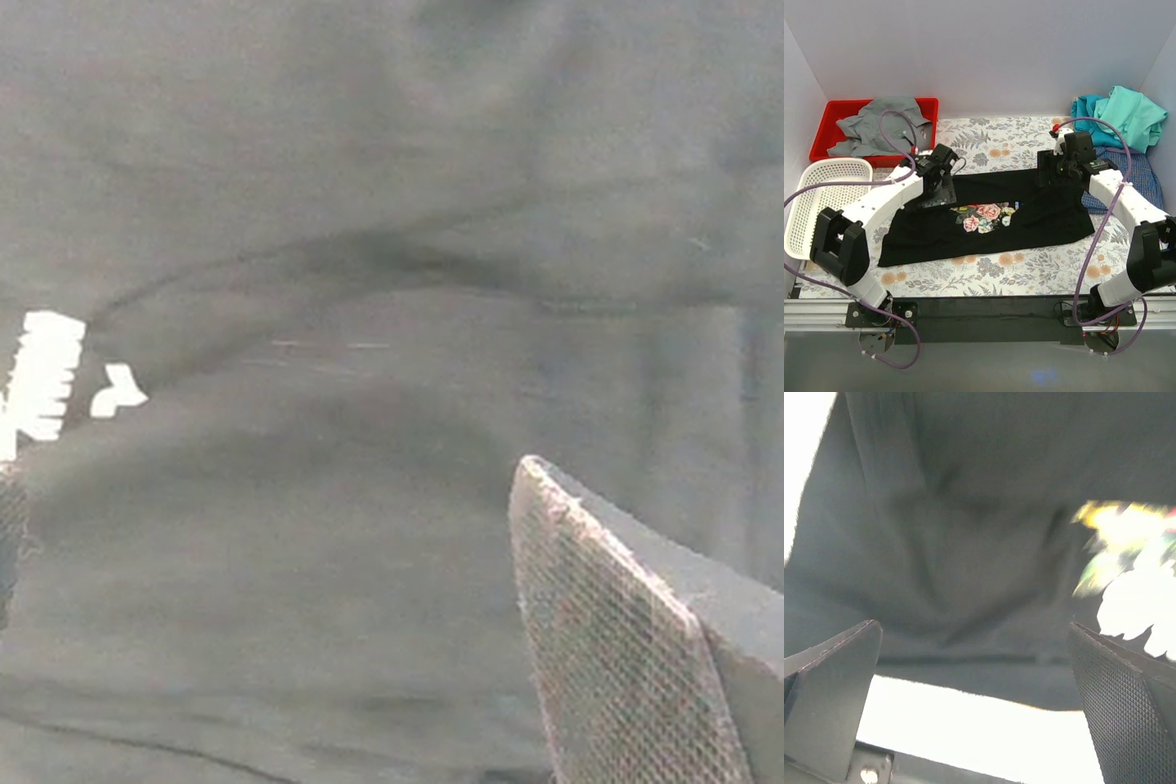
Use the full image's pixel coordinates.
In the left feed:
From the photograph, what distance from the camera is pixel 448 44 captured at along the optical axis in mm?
246

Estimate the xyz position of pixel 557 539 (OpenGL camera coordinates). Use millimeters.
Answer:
(20, -18, -129)

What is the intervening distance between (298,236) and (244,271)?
1.6 centimetres

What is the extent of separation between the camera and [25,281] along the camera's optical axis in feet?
0.862

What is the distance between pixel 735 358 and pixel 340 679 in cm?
12.7

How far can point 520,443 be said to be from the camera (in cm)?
26.1

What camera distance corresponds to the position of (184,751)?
0.285m

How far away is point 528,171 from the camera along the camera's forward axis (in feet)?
0.820

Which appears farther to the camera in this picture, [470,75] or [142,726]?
[142,726]

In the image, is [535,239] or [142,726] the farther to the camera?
[142,726]

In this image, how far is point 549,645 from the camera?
5.22 inches

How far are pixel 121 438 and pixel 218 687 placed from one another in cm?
7.2

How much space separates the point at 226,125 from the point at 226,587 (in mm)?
119

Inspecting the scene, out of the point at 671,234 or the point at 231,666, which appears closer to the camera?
the point at 671,234

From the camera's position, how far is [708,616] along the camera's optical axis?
9.3 centimetres

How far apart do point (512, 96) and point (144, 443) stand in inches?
4.99

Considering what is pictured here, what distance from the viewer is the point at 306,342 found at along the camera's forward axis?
0.858ft

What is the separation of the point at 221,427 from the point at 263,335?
27mm

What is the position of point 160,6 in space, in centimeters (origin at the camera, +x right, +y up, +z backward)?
(-5.7, 9.5, -24.9)

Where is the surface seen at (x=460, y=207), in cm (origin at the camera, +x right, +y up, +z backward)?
(1.6, 4.4, -25.3)

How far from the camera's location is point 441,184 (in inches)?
9.92
